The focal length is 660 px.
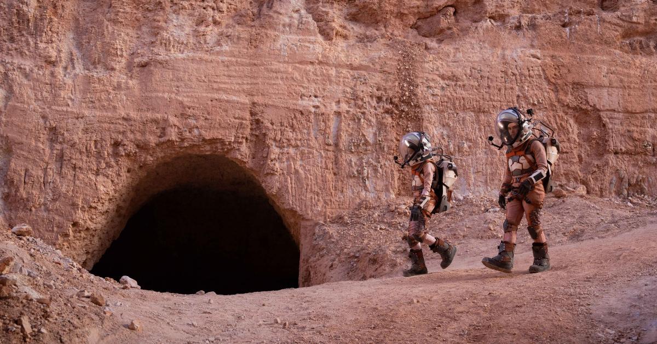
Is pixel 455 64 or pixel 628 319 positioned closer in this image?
pixel 628 319

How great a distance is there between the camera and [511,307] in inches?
216

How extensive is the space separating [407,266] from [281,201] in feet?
8.25

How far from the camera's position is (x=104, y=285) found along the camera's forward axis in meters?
6.66

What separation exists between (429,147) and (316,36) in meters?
3.98

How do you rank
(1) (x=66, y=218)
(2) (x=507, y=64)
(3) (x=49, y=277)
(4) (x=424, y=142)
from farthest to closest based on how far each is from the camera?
1. (2) (x=507, y=64)
2. (1) (x=66, y=218)
3. (4) (x=424, y=142)
4. (3) (x=49, y=277)

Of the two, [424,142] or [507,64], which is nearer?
[424,142]

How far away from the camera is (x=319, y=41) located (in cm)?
1102

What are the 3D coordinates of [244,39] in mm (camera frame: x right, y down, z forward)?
(-1358, -2137, 10742)

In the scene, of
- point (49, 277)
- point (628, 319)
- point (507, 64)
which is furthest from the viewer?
point (507, 64)

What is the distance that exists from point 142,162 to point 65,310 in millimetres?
5406

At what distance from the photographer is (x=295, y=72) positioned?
10.8 m

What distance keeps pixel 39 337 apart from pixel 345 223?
6294 mm

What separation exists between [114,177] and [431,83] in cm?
536

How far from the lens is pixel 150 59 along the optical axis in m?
10.4

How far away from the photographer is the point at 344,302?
20.6 feet

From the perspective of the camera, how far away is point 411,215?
764 centimetres

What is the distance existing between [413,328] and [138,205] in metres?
7.09

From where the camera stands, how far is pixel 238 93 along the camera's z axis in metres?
10.5

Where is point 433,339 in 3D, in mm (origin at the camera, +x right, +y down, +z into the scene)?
(802, 1272, 5055)

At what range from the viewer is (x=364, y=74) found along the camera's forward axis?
11086mm

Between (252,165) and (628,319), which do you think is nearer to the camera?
(628,319)

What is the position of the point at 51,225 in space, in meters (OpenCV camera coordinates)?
(-4.03, 0.78, 9.65)
